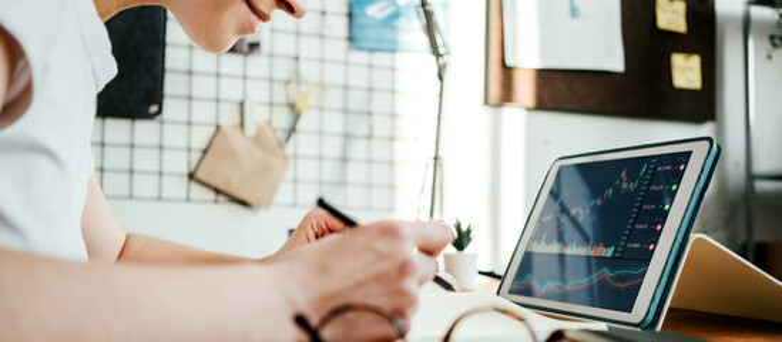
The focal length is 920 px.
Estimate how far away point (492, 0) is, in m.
1.49
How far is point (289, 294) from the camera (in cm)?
62.1
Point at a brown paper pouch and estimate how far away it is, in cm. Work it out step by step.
Location: (244, 164)
Opposite edges: (201, 160), (287, 168)
Size in pixels = sqrt((287 - 201)**2 + (168 - 160)**2) = 86 px
Actual size ~ 13.1 cm
Depth = focal length * actual size / size in pixels = 920 * 13.1 / 86 = 140.1 cm
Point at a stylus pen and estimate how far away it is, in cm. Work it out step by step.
Location: (355, 224)
Opposite edges: (318, 200), (455, 289)
Size in pixels = sqrt((455 - 318)**2 + (289 - 200)**2) = 163 px
Actual size ~ 13.1 cm
Depth = focal length * actual size / size in pixels = 920 * 13.1 / 163 = 73.9 cm
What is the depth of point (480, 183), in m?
1.51
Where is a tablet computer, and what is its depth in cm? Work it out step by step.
Location: (611, 232)
Opposite edges: (520, 304), (711, 141)
Size in pixels = sqrt((711 - 520)**2 + (304 - 141)**2) = 251 px
Actual size ~ 25.4 cm
Depth = focal length * actual size / size in pixels = 920 * 25.4 / 251 = 93.1 cm
